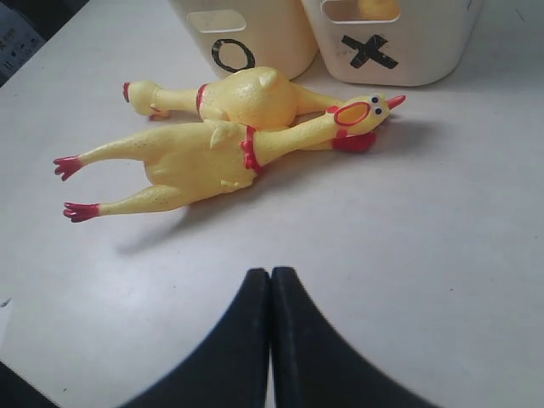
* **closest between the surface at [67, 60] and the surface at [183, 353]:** surface at [183, 353]
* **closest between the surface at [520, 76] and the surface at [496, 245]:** surface at [496, 245]
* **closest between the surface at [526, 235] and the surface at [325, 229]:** surface at [526, 235]
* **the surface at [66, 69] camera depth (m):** 0.830
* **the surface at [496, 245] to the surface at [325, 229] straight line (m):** 0.145
